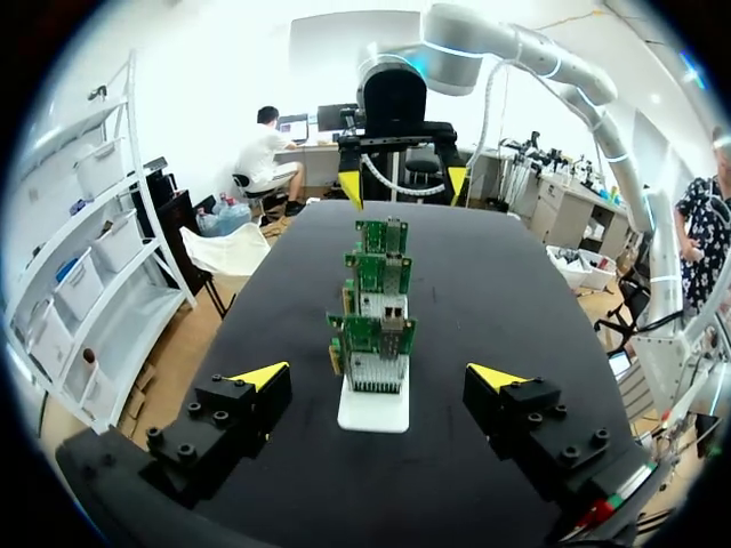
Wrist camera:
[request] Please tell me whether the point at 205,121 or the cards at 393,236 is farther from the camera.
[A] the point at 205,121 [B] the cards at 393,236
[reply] A
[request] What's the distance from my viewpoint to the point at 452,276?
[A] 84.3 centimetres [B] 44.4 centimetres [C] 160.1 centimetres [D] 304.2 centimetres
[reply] B
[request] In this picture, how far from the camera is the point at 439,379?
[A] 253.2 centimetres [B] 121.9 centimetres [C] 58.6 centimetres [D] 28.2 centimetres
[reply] D
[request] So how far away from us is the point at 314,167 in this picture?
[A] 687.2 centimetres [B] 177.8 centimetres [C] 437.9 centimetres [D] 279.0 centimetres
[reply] D
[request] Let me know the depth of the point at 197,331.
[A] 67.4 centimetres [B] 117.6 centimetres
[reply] B
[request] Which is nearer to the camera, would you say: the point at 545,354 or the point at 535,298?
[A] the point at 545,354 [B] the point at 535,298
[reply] A
